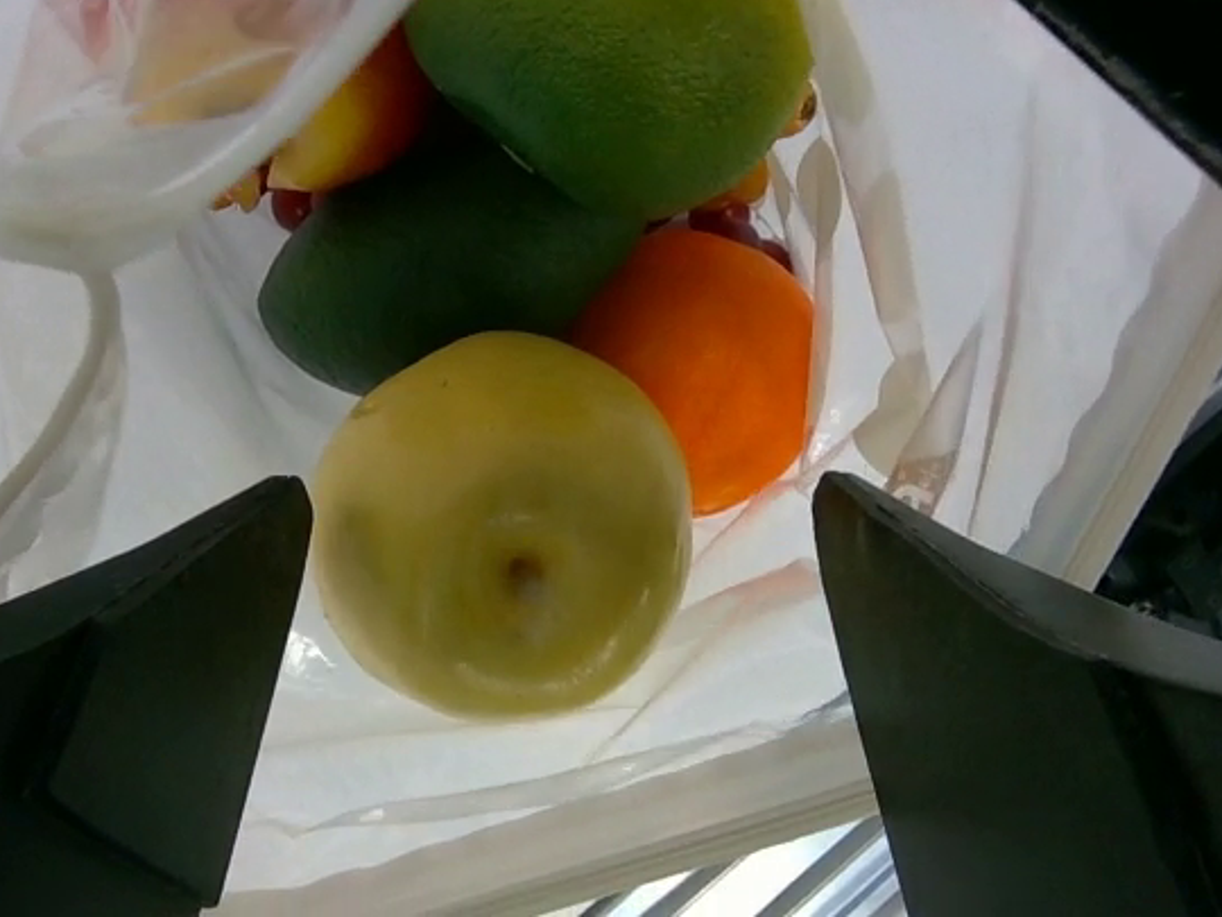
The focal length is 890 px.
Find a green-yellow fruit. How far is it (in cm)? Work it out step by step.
Position in the image: (503, 544)
Edges: (500, 333), (500, 716)
Span in pixels = 716 - 333 = 383 px
Actual span ~ 6.7 cm
Depth = focal length * actual span / span in pixels = 890 * 6.7 / 383 = 15.6 cm
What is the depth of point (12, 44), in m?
0.259
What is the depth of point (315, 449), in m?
0.283
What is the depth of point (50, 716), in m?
0.076
